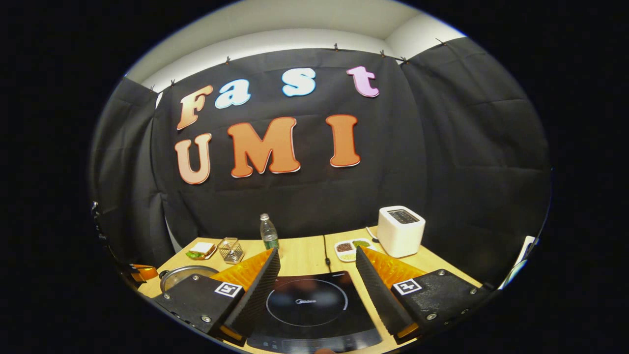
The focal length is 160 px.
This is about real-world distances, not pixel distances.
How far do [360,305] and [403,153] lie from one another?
77.9 cm

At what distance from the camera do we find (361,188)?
75.6cm

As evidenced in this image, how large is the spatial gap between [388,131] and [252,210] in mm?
816

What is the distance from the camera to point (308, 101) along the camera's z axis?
653 mm

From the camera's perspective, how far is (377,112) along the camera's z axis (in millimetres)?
675

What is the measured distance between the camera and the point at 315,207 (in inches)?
30.26

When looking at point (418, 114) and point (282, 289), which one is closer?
point (282, 289)

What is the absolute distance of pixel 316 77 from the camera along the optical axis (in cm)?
62.5

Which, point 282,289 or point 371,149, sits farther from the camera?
point 371,149

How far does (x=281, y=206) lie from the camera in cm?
76.4

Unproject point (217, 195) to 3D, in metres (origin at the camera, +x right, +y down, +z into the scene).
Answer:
(-0.492, 0.018, 0.748)

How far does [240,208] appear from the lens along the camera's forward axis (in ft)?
2.511

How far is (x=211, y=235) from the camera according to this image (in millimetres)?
804

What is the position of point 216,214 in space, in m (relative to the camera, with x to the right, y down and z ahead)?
(-0.520, 0.138, 0.771)

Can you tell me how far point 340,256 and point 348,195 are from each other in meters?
0.342

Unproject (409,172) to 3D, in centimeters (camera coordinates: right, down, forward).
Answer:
(51.6, -12.0, 73.9)

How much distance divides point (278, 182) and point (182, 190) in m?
0.620

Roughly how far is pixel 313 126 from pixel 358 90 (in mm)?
335

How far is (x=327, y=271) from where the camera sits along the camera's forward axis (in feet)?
1.521

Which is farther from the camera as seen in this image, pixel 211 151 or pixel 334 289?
pixel 211 151

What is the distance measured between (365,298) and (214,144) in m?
0.934
